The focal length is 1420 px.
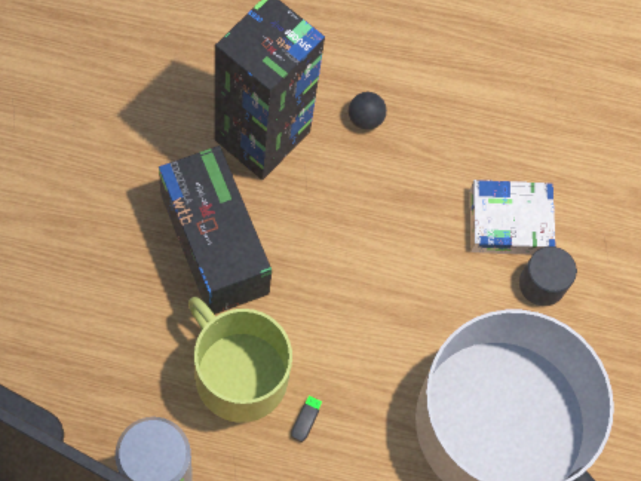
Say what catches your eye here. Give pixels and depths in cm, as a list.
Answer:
- can [156, 457]: 123.2 cm
- ball [367, 110]: 145.5 cm

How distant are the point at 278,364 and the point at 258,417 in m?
0.06

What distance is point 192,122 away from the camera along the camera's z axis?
1.48 metres

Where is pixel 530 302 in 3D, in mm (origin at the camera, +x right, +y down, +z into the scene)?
(210, 61, 1434)

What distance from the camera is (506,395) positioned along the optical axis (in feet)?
4.58

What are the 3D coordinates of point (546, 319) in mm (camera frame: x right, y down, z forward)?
(210, 74, 1333)

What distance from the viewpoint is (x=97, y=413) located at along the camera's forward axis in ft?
4.48

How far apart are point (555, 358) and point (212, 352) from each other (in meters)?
0.33

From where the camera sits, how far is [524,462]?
1.38 metres

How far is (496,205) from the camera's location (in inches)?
56.69

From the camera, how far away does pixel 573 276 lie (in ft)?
4.58

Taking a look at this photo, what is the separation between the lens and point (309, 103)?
140.1 centimetres

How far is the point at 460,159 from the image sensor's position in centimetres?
148.5

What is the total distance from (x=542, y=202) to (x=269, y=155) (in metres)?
0.28
